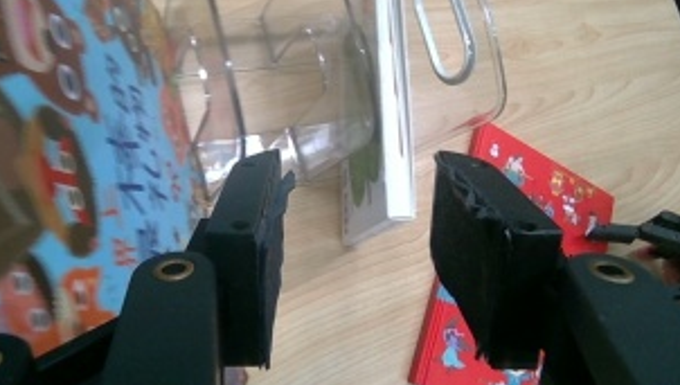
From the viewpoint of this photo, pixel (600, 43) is 58.1 cm away.
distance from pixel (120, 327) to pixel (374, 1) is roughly 27.0 cm
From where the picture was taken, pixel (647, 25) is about 62.6 cm away.
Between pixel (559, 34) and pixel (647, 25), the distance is 15.9 cm.
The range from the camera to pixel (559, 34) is 55.5 cm.
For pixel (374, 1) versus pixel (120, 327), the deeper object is pixel (374, 1).
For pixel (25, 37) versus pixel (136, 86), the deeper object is pixel (136, 86).
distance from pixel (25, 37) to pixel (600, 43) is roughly 60.5 cm
